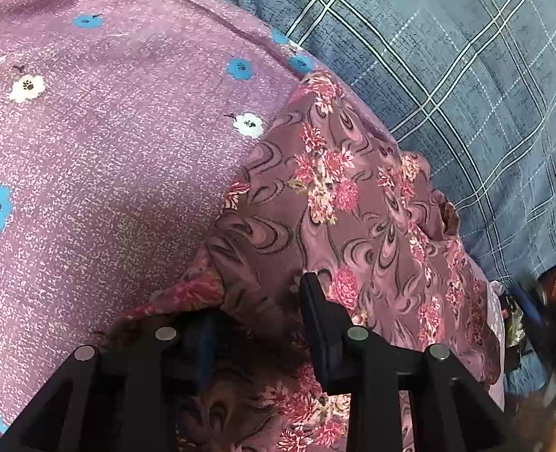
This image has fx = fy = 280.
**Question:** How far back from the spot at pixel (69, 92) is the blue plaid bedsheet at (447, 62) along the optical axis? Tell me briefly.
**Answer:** My estimate is 10.8 cm.

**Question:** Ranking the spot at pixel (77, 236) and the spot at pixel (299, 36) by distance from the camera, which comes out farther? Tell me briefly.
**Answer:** The spot at pixel (299, 36) is further.

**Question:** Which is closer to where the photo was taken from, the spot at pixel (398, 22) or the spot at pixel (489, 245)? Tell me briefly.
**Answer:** The spot at pixel (398, 22) is nearer.

